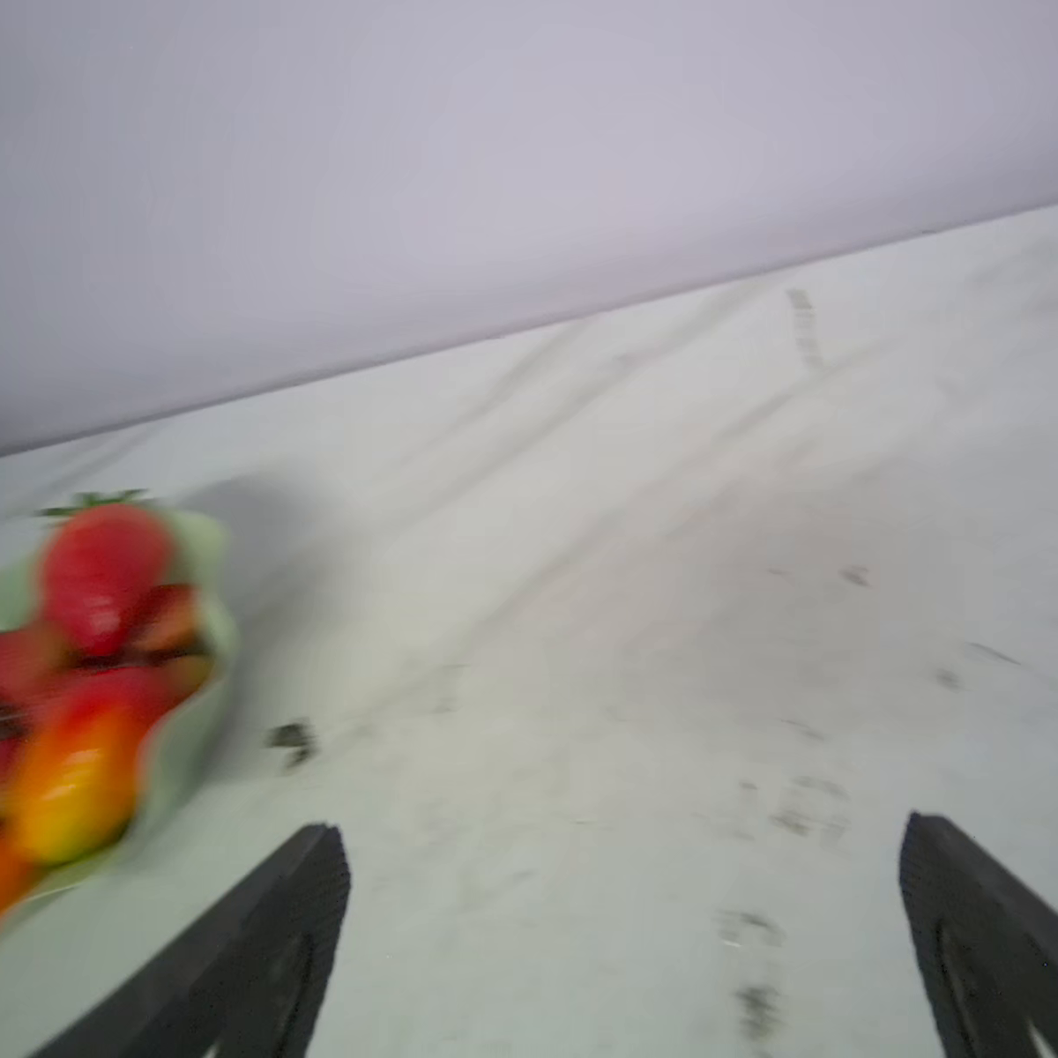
1. left or right: which way should the glossy red plastic strawberry at pixel (111, 545) move to be centred horizontally in the shot?
Right.
2. Does the glossy red plastic strawberry at pixel (111, 545) measure under 8cm across?
Yes.
